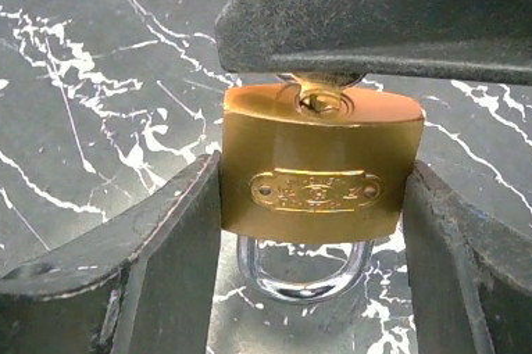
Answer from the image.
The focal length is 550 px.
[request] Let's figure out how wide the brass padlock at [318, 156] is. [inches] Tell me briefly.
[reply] Around 1.8 inches across.
